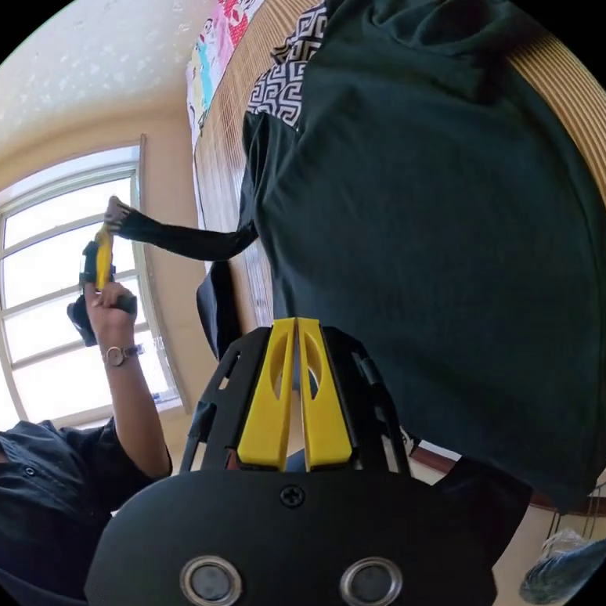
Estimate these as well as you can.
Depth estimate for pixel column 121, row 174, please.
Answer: 111.5 cm.
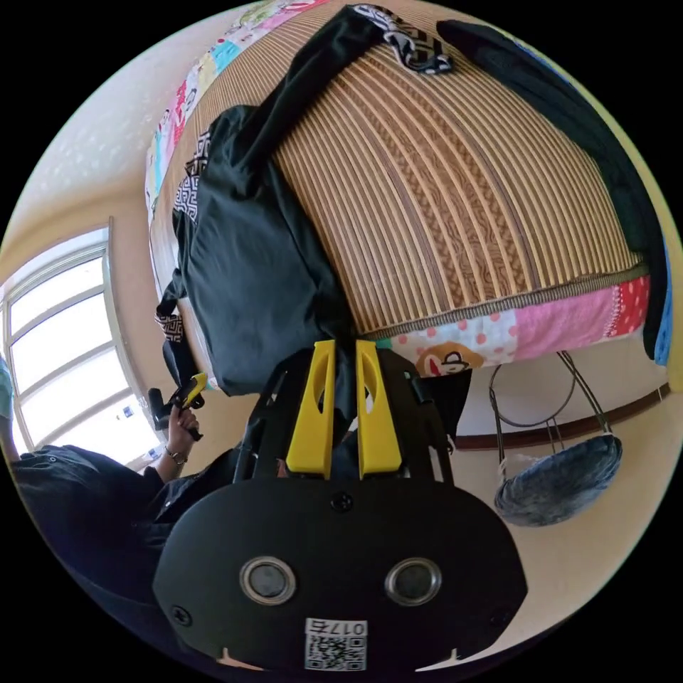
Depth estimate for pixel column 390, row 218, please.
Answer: 14.8 cm.
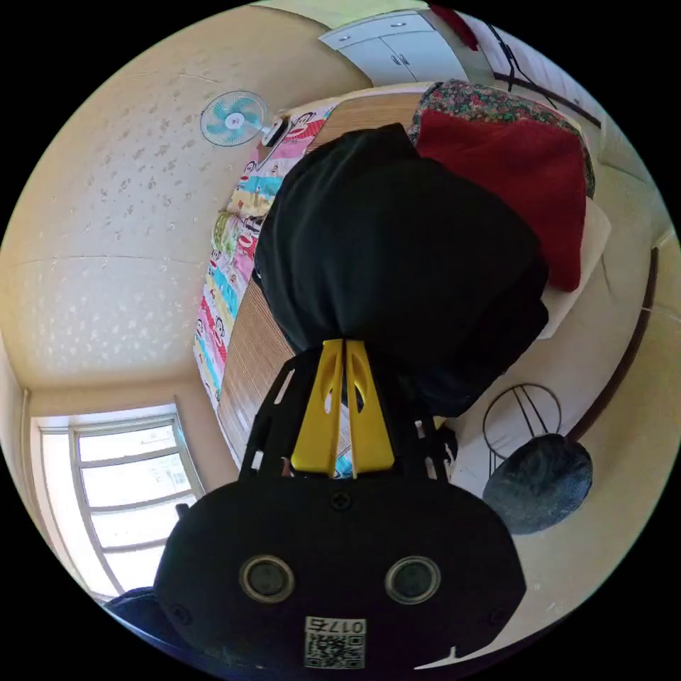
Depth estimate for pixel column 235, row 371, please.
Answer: 98.8 cm.
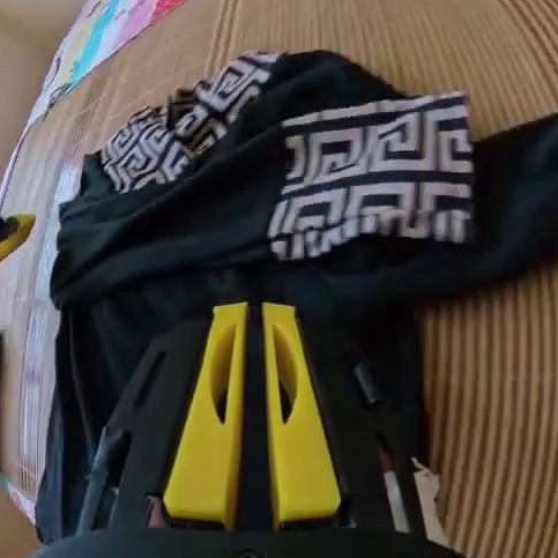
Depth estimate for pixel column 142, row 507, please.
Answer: 5.0 cm.
